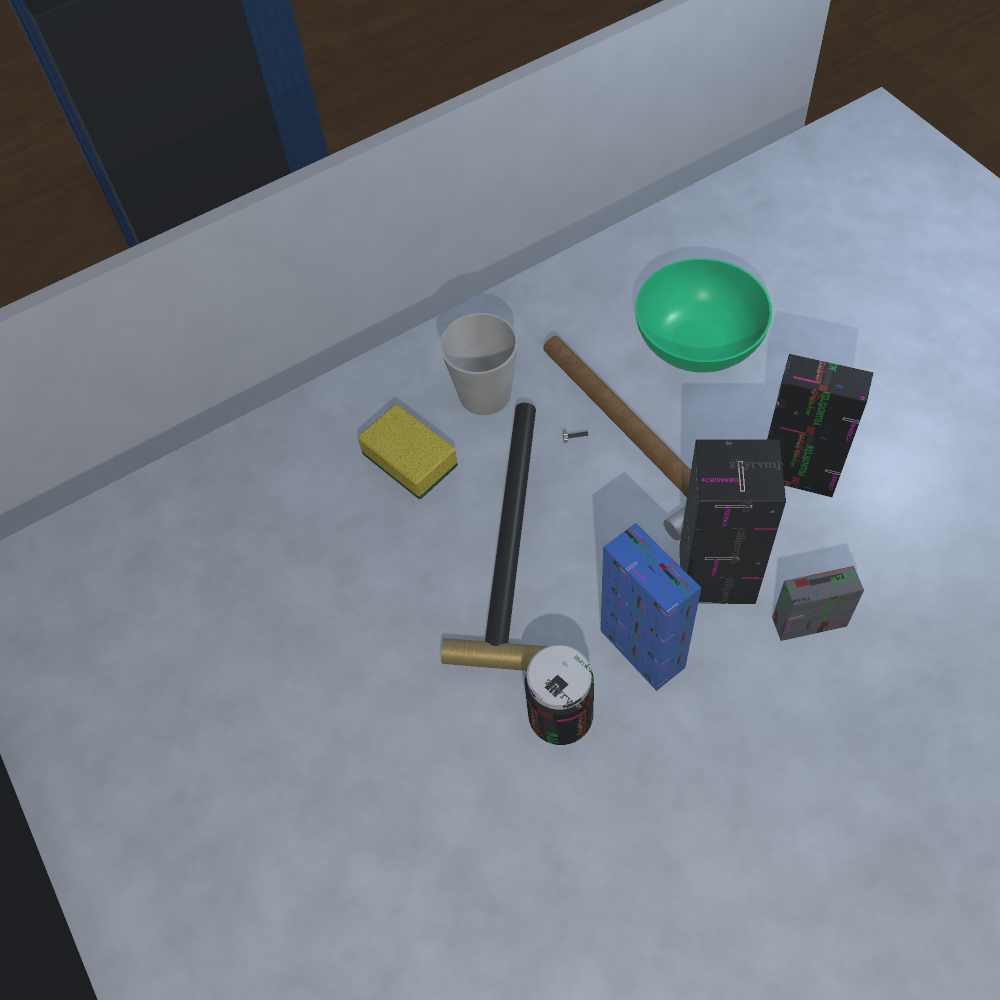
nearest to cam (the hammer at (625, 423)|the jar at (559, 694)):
The jar.
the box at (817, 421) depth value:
1.17 m.
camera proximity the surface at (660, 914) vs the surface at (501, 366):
The surface at (660, 914).
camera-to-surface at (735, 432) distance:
1.32 m.
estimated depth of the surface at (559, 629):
1.21 m.
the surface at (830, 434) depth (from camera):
1.18 m.
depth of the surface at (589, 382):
1.34 m.
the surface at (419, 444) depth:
1.30 m.
